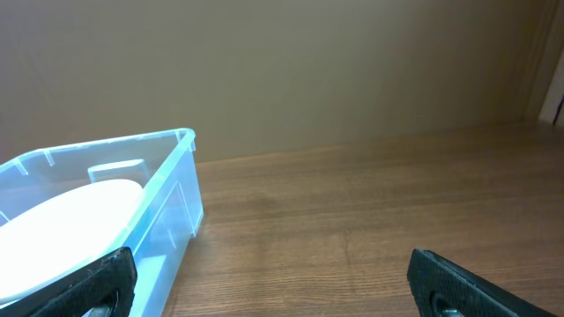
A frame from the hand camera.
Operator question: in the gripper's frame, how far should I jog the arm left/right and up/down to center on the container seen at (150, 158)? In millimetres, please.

200 mm left and 112 mm down

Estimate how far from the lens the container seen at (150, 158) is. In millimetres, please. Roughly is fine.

436 mm

